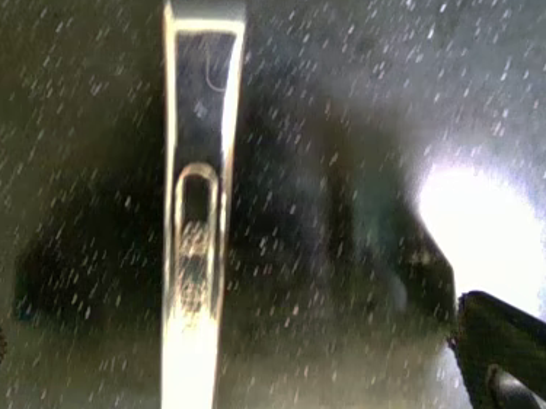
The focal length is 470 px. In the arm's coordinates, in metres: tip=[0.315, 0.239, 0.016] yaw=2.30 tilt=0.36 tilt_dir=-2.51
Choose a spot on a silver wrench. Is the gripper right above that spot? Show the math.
Silver wrench: at (197, 179)
Where the gripper would land: (217, 317)
Error right in the picture ~ -0.004 m
Error up in the picture ~ 0.029 m
Picture right, in the arm's axes = (cos(yaw), sin(yaw)) = (cos(2.30), sin(2.30)) = (-0.666, 0.746)
Picture up, in the arm's axes = (-sin(yaw), cos(yaw)) = (-0.746, -0.666)
Move = error right * picture right + error up * picture up = -0.004 * (-0.666, 0.746) + 0.029 * (-0.746, -0.666) = (-0.019, -0.022) m
Target = tip + move = (0.315, 0.239) + (-0.019, -0.022) = (0.296, 0.217) m
Length of the move = sqrt((-0.019)**2 + (-0.022)**2) = 0.029 m
Lined up (within 0.02 m)? 0.029 >= 0.02, so no
